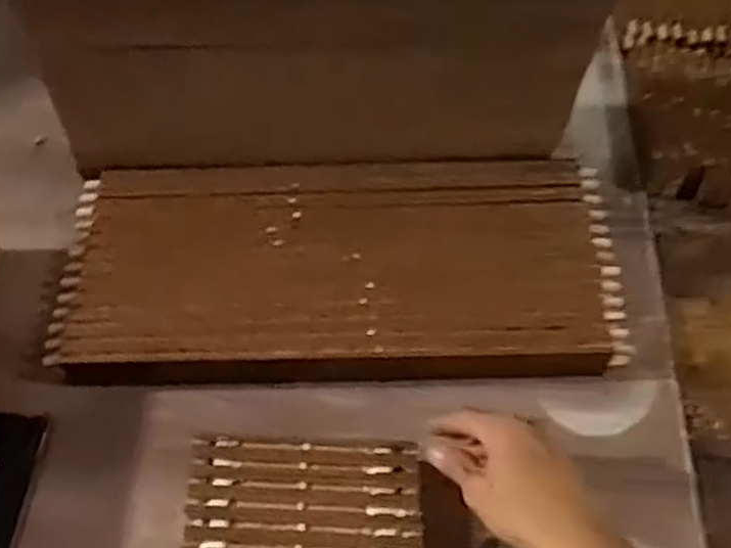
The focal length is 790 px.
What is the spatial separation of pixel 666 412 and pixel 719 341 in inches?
3.59

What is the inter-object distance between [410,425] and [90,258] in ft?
1.050

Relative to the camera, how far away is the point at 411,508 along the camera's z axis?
59.3 cm

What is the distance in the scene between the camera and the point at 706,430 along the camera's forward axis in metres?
0.655

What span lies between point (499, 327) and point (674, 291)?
0.636 ft

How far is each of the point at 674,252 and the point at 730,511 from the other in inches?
9.61

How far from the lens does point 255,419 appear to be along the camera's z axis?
0.690m

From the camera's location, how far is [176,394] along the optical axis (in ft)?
2.282

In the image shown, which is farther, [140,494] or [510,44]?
[510,44]

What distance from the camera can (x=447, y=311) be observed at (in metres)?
0.680

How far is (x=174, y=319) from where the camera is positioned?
26.65 inches

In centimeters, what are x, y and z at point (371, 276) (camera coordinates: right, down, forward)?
(0.5, 0.2, 69.1)

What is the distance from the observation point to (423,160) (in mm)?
768

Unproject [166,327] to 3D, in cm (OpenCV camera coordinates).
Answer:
(-17.1, 4.6, 67.4)

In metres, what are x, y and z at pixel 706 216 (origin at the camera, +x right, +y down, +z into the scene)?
(0.324, -0.055, 0.762)

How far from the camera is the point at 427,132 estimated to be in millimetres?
756

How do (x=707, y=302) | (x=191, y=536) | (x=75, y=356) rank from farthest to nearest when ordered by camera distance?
(x=707, y=302) > (x=75, y=356) > (x=191, y=536)

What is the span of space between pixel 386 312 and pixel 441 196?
0.438 feet

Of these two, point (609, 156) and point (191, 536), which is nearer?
point (191, 536)

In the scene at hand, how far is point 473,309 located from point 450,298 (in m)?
0.022

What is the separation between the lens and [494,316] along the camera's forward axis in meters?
0.677

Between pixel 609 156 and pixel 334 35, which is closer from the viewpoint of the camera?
pixel 334 35

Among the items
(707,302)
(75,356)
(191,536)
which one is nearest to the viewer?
(191,536)
